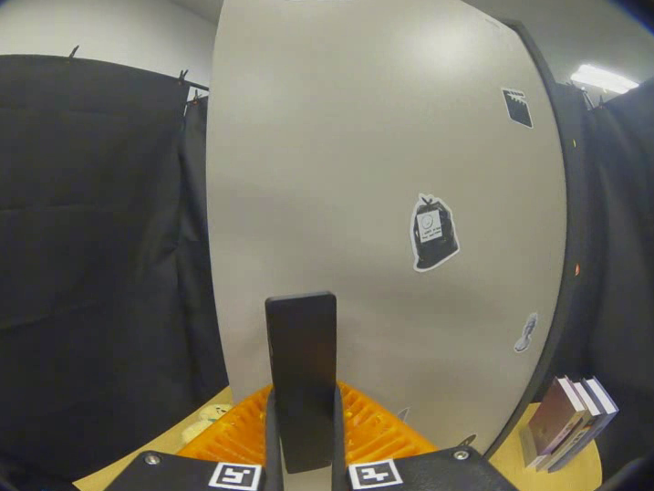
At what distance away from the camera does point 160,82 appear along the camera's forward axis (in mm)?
1017

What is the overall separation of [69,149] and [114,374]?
3.044ft

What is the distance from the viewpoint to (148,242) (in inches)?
39.49

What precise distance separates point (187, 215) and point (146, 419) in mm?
985

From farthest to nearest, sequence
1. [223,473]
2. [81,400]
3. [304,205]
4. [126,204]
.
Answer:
[126,204], [81,400], [304,205], [223,473]

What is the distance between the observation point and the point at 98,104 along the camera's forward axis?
0.759m

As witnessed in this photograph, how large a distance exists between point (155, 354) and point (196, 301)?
304 mm

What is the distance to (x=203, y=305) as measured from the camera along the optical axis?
109.5 cm

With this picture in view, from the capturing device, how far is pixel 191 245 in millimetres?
1116

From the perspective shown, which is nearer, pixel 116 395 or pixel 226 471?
pixel 226 471

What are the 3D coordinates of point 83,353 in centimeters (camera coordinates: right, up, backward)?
(-80.2, -40.0, -67.8)

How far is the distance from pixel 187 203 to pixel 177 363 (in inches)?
30.19

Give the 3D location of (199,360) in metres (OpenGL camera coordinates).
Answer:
(-0.526, -0.542, -1.074)

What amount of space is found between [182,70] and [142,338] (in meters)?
1.512

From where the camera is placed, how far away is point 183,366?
40.90 inches

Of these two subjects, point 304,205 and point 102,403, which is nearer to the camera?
point 304,205

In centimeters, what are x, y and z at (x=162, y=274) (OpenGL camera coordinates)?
(-64.3, -12.3, -104.4)

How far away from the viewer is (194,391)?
3.464 ft

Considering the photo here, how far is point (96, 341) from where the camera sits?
737 millimetres

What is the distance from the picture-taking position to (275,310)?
12.3cm

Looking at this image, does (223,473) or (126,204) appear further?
(126,204)

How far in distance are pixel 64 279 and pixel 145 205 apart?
0.464 meters

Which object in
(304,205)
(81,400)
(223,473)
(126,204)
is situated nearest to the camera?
(223,473)
